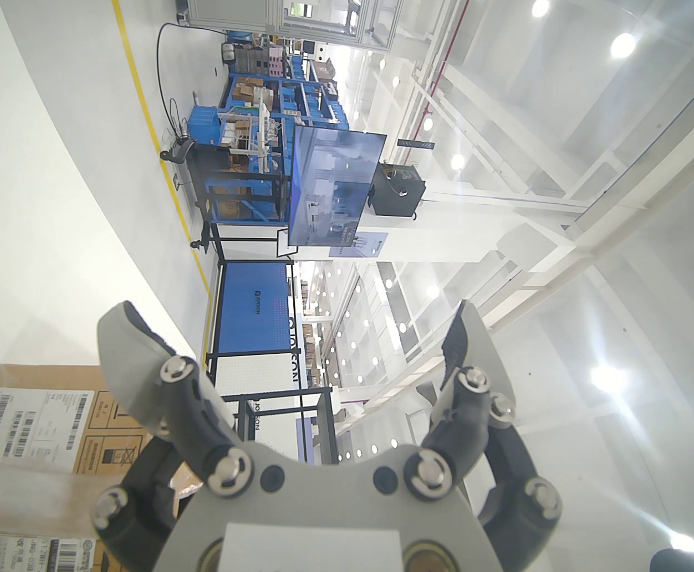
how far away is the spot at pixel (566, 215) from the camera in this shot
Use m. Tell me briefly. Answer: Roughly 4.24 metres from the viewpoint.
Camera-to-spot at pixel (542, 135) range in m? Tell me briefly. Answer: About 3.90 metres from the camera.
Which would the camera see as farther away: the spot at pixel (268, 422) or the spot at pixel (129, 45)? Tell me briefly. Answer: The spot at pixel (268, 422) is further.
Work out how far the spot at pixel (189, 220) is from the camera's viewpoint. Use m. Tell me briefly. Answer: 2.66 metres from the camera.
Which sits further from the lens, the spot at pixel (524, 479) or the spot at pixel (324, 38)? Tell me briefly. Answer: The farther one is the spot at pixel (324, 38).
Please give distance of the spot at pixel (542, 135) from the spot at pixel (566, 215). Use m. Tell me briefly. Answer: Best guess: 1.28 metres.
